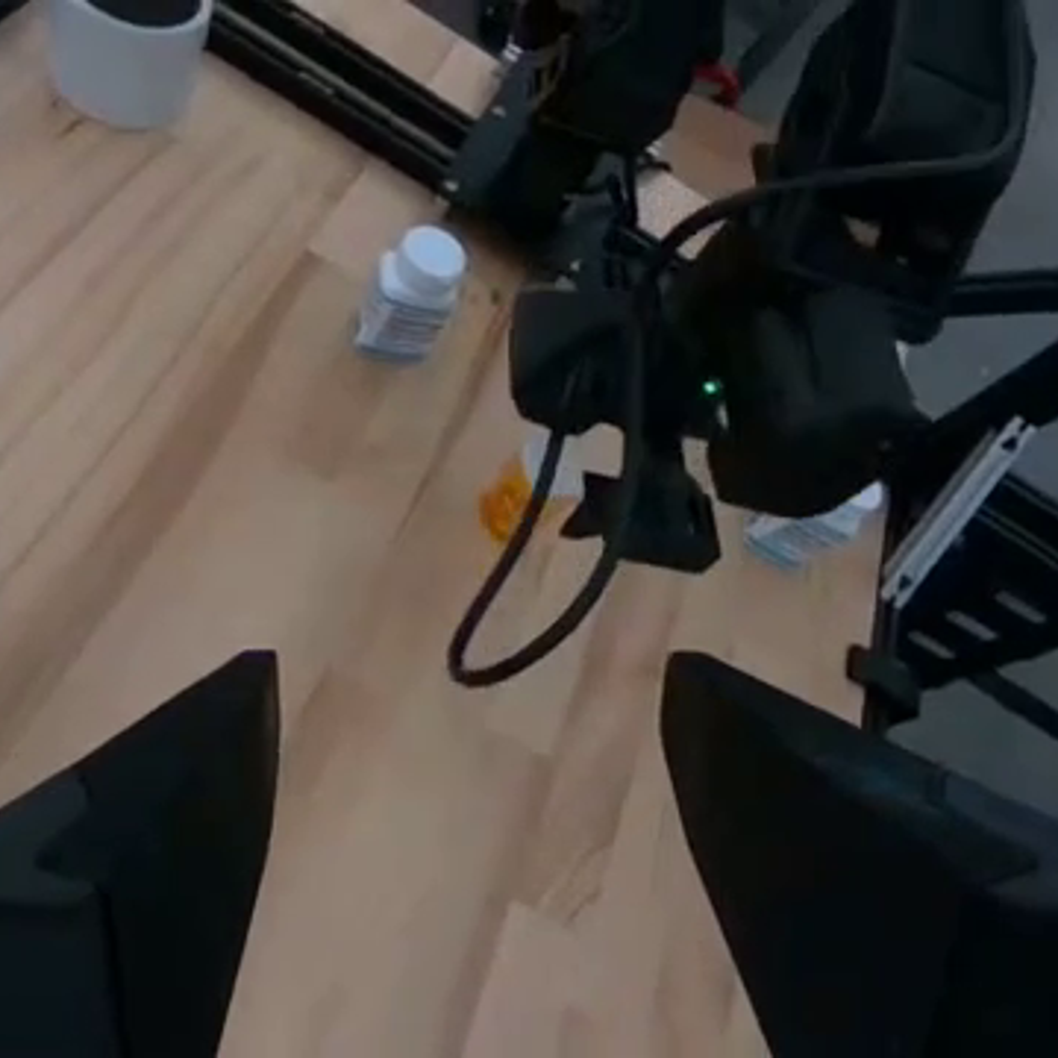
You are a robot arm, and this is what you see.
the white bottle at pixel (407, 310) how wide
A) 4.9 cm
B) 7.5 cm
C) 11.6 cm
A

